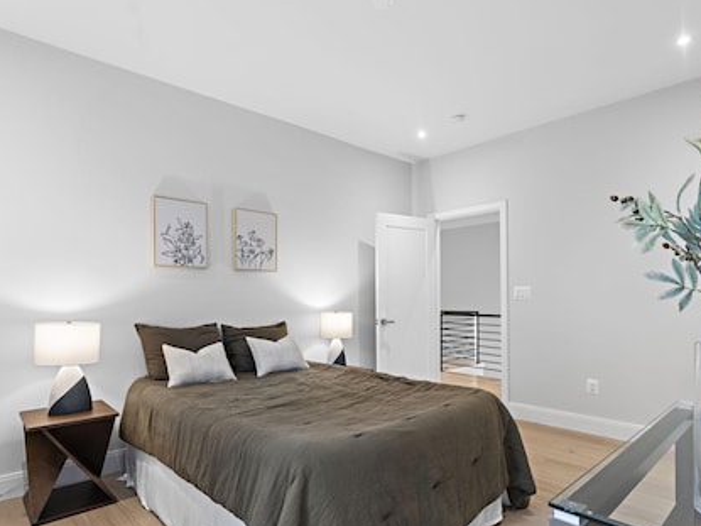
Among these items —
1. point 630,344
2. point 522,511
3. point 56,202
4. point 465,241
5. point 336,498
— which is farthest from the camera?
point 465,241

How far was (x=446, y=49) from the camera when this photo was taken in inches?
118

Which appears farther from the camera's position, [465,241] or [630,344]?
[465,241]

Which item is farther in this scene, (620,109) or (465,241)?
(465,241)

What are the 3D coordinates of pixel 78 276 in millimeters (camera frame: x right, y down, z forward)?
(-1771, 99, 2910)

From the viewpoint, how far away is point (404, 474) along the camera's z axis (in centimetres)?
173

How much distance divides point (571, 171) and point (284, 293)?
271cm

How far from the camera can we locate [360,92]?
11.7 feet

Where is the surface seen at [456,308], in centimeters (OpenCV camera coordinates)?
(208, 93, 876)

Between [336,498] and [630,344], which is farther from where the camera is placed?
[630,344]

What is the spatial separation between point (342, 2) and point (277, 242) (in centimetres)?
198

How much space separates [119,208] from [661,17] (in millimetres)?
3526

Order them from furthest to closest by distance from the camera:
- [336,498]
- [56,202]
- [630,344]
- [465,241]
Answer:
[465,241], [630,344], [56,202], [336,498]

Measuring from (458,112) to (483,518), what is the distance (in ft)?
10.2

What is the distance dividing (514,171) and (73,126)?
11.9 ft

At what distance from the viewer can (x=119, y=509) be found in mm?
2411

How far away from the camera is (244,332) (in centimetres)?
349

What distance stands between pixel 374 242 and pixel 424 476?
3.16m

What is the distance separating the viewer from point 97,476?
248 centimetres

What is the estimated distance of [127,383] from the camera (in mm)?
3033

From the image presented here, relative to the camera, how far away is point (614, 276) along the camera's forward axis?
11.9ft

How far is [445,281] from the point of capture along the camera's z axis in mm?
8948

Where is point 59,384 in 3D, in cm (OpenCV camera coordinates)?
(-166, 70, 250)
